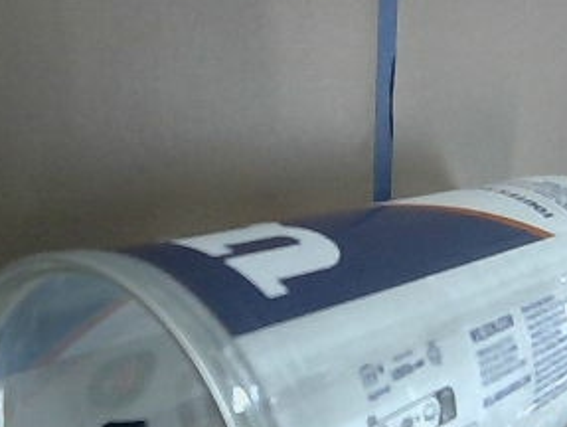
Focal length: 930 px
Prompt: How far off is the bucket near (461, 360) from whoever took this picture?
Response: 0.178 meters

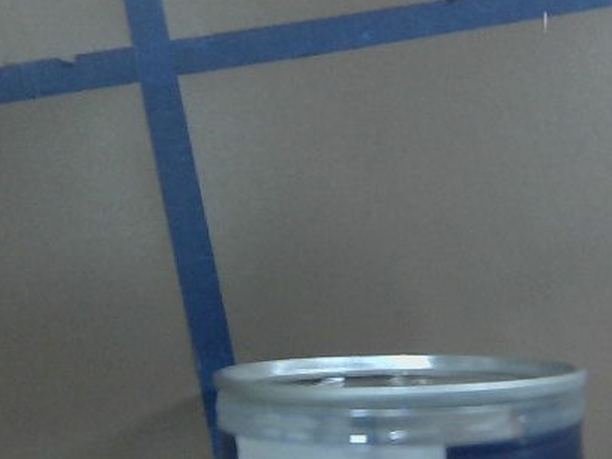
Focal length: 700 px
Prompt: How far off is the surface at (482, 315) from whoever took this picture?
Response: 0.186 meters

